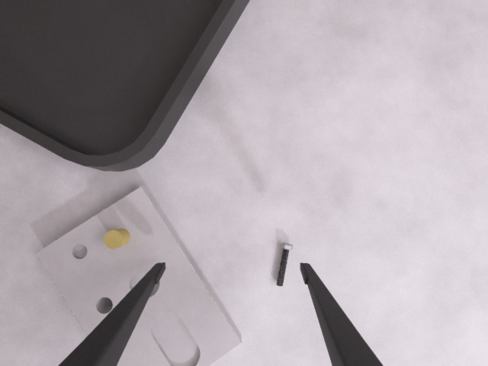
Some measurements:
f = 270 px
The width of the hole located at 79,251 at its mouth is 1.0 centimeters.
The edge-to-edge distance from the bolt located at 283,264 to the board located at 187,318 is 4.0 centimeters.
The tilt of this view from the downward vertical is 5°.
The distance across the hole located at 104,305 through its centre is 1.1 centimeters.
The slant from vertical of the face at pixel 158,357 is 89°.
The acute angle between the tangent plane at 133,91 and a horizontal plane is 0°.
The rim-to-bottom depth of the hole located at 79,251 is 0.4 centimeters.
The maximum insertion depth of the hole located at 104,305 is 1.2 centimeters.
